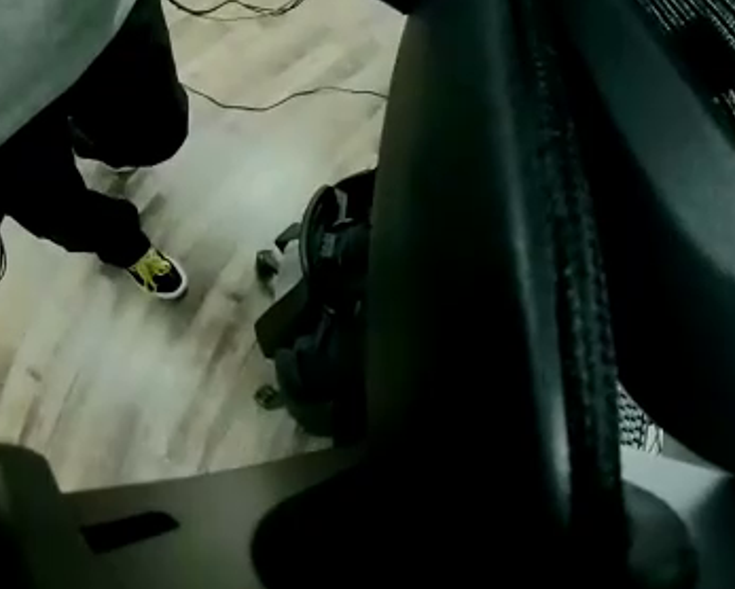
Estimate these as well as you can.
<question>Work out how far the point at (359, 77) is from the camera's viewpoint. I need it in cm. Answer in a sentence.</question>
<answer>From where the picture was taken, the point at (359, 77) is about 129.8 centimeters away.</answer>
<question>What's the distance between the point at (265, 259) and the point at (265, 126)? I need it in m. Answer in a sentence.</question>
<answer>distance from the point at (265, 259) to the point at (265, 126) is roughly 0.508 meters</answer>
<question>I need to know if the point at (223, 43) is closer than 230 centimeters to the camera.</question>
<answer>Yes</answer>
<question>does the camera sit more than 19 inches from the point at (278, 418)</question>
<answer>Yes</answer>
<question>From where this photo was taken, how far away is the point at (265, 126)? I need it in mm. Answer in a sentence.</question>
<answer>The camera sees the point at (265, 126) at a depth of 1110 millimeters.</answer>
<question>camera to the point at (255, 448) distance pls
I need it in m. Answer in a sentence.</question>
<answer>The camera is separated from the point at (255, 448) by 0.937 meters.</answer>
